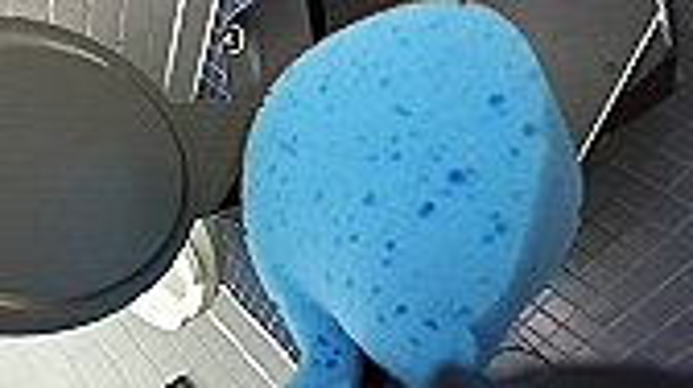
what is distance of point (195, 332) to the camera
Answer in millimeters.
Roughly 1218 mm from the viewpoint.
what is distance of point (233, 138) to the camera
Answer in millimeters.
Roughly 240 mm from the viewpoint.
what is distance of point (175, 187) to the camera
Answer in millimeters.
Roughly 180 mm from the viewpoint.
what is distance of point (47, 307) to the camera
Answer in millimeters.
Roughly 142 mm from the viewpoint.
